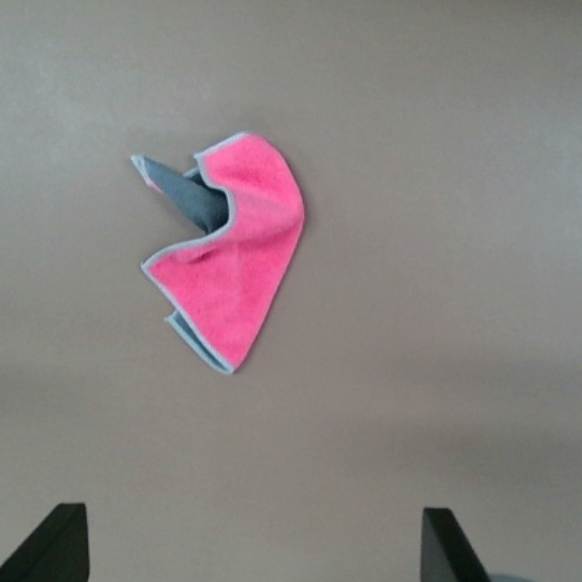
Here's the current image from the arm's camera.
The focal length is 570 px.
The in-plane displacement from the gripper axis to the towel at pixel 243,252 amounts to 4 cm to the left and 7 cm up.
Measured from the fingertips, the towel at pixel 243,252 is 39 cm away.
